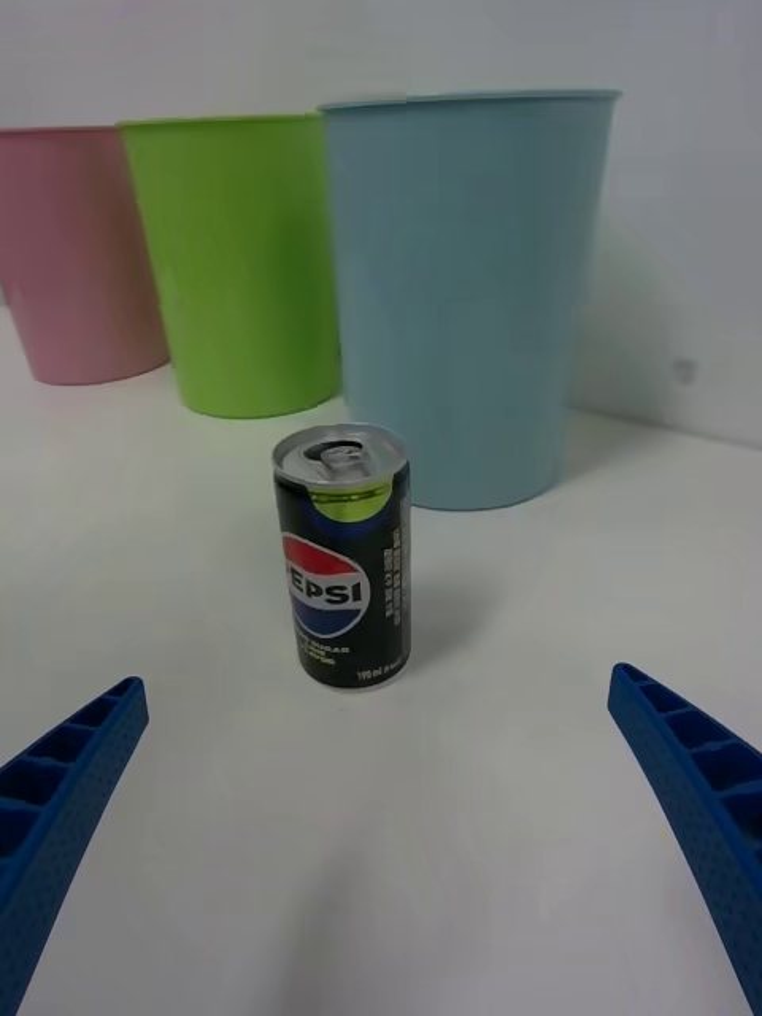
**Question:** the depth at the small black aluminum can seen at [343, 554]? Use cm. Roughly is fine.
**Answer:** 23

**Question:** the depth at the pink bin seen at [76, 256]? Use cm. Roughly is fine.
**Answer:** 56

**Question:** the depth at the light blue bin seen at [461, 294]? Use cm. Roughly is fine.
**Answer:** 32

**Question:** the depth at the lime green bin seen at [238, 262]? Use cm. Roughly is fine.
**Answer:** 47

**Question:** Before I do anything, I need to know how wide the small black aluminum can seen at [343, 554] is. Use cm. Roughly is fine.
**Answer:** 5

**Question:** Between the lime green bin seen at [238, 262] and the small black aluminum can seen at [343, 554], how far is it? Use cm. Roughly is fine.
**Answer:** 32

